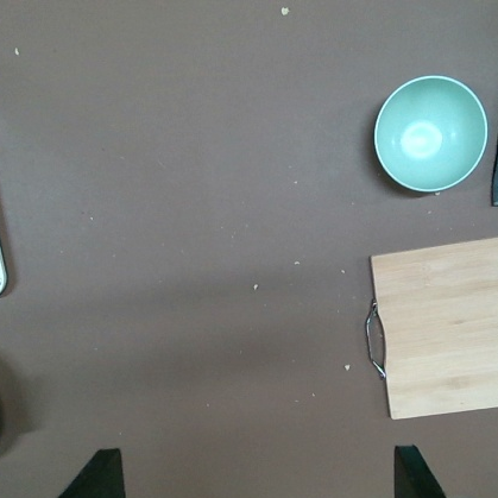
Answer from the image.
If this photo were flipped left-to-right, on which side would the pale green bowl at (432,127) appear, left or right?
left
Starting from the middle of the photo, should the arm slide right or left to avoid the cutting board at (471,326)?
left
